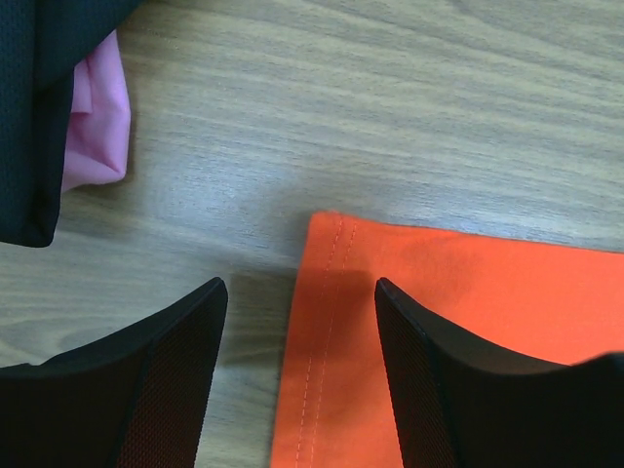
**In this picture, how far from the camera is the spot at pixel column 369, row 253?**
It's about 161 mm away.

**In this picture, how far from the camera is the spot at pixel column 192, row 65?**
It's about 154 mm away.

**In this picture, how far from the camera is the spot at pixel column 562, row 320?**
It's about 166 mm away.

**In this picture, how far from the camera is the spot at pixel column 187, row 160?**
It's about 156 mm away.

